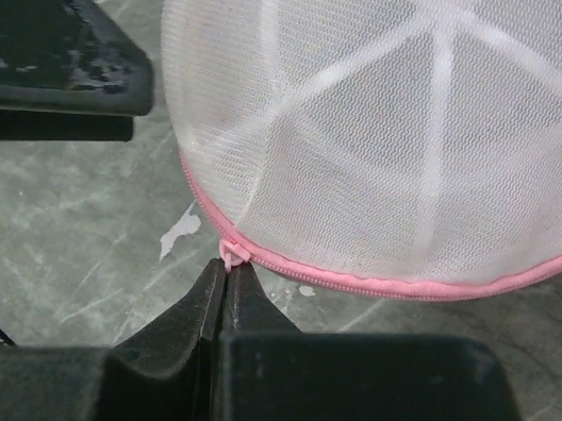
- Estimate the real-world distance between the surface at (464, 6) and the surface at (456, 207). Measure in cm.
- about 5.0 cm
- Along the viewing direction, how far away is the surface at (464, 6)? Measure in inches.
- about 4.5 in
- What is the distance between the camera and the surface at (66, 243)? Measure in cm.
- about 29.0 cm
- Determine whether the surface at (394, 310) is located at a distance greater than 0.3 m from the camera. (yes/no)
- no
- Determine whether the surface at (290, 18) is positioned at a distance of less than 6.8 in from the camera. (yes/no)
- yes
